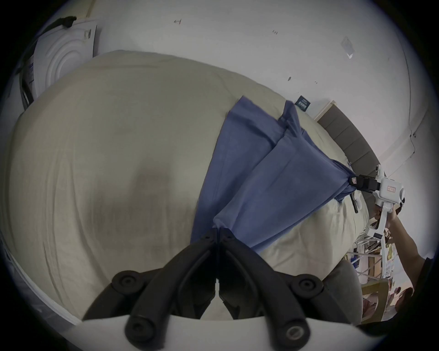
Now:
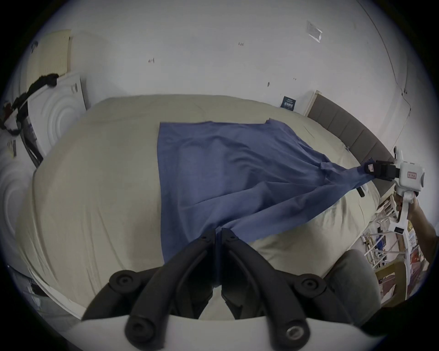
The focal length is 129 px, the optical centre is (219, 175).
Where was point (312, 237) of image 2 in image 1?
[322, 239]
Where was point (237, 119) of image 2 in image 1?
[257, 99]
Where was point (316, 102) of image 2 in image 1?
[329, 111]
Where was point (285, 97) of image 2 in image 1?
[301, 96]
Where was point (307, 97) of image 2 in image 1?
[322, 103]
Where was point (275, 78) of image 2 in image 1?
[297, 75]
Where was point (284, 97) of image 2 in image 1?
[300, 96]
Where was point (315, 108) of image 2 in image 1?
[326, 116]
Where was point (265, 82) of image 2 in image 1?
[287, 76]
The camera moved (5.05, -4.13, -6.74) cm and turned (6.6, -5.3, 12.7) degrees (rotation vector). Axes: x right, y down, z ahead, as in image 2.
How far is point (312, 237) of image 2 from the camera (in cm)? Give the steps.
In image 1: (322, 239)
Lens distortion: too large to triangulate
Estimated depth: about 23.8 cm
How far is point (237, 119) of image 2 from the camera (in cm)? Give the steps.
In image 1: (257, 99)
Lens distortion: too large to triangulate
Estimated depth: about 57.3 cm
